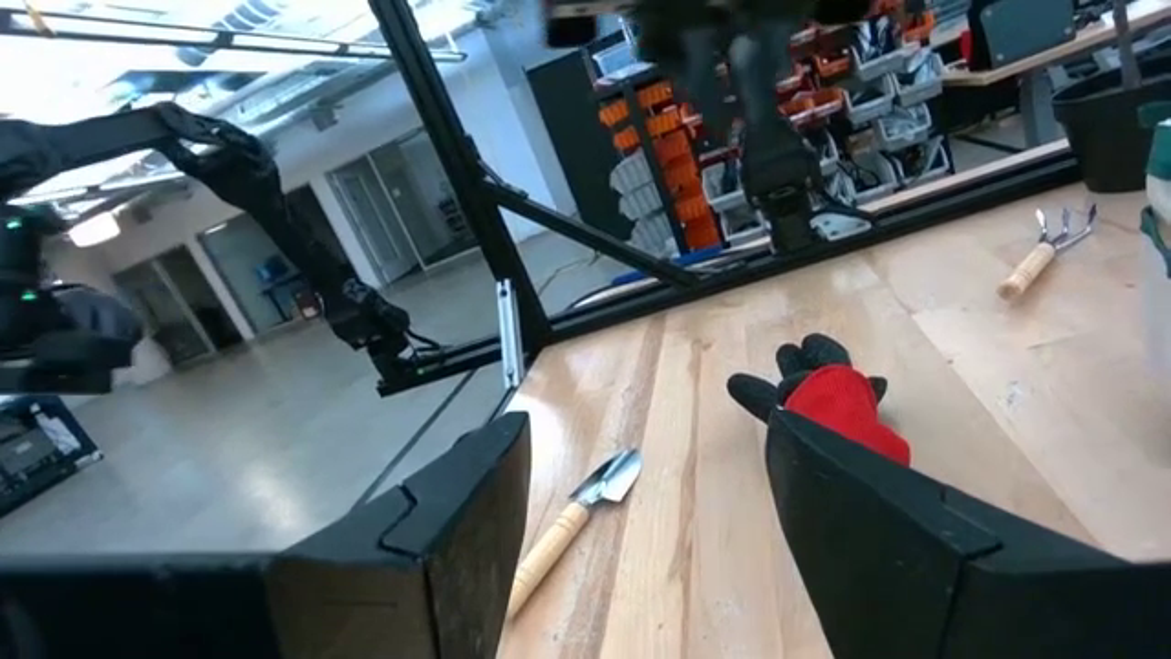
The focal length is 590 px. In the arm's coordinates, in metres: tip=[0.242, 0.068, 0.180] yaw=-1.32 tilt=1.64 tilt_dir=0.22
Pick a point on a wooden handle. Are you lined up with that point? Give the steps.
Wooden handle: at (542, 557)
Going straight down, the gripper lands: below the image
Offset right in the image ≈ -0.117 m
Offset up in the image ≈ 0.226 m
Image right, in the arm's axes = (cos(yaw), sin(yaw)) = (cos(-1.32), sin(-1.32)) = (0.248, -0.969)
Image up, in the arm's axes = (-sin(yaw), cos(yaw)) = (0.969, 0.248)
Move = offset right × image right + offset up × image up = -0.117 × (0.248, -0.969) + 0.226 × (0.969, 0.248) = (0.190, 0.169) m
Target = tip + move = (0.242, 0.068) + (0.190, 0.169) = (0.432, 0.237) m
Length of the move = √(0.190² + 0.169²) = 0.254 m
Lined up (within 0.02 m)? 0.254 ≥ 0.02, so no
